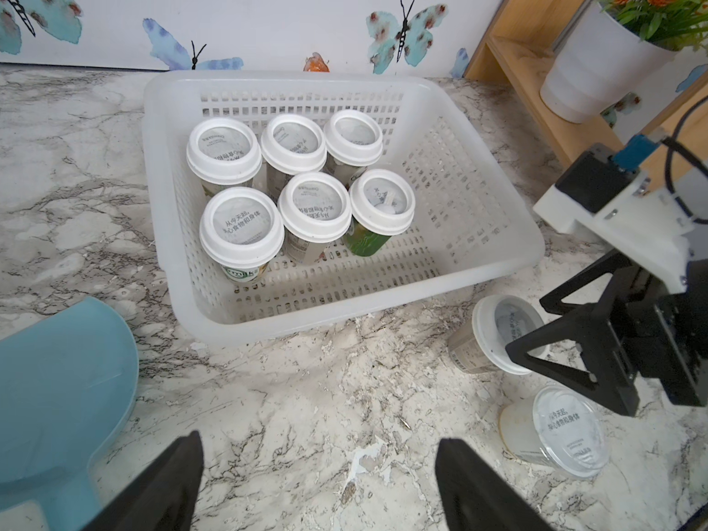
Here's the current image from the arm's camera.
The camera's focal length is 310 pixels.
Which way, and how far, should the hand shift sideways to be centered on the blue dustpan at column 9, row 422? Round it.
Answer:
0.24 meters left.
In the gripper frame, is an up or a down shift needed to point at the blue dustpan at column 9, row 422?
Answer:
Down.
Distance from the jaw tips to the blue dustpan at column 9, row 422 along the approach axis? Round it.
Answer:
Approx. 0.10 meters.
